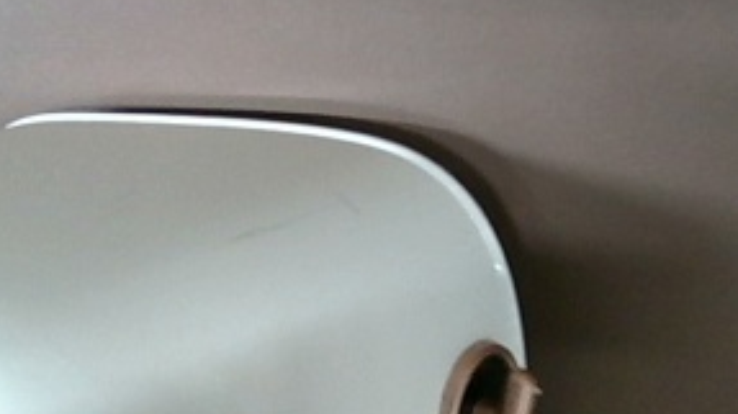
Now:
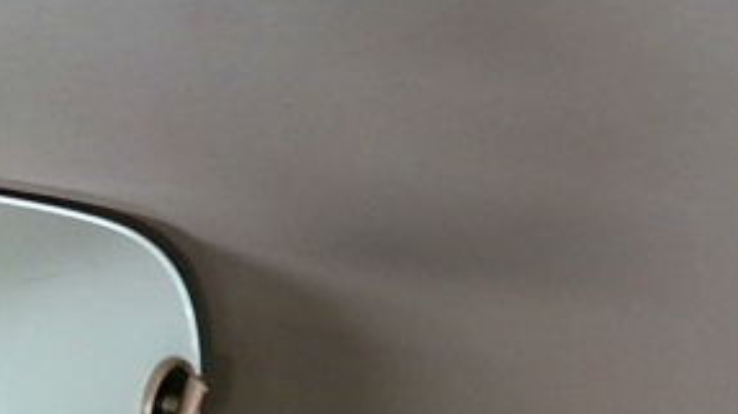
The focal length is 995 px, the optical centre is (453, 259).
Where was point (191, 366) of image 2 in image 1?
[511, 354]
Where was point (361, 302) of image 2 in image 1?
out of view
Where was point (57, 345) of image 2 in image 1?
[294, 340]
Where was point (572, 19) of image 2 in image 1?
out of view
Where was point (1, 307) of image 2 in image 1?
[198, 282]
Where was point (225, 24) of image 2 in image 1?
out of view
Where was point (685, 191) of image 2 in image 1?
out of view
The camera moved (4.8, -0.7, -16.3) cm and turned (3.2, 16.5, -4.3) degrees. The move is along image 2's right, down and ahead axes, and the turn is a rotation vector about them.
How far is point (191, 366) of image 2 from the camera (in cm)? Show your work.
In image 1: (511, 354)
Lens distortion: small
Corrected for the turn = (511, 354) rotated by (-3.2, -16.5, 4.3) degrees = (210, 407)
Shift in y = 407 − 366 = 41 px
Pixels from centre = 407 − 259 = 148 px
Depth = (focal length × move down − pixels from centre × move ahead) ÷ shift = (995 × (-0.7) − 148 × (-16.3)) ÷ 41 = (-696.5 − (-2412.4)) ÷ 41 = 1715.9 ÷ 41 = 41.9 cm
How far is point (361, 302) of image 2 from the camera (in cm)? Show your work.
In image 1: out of view, so can't triangulate
Estimated depth ≈ 42.3 cm
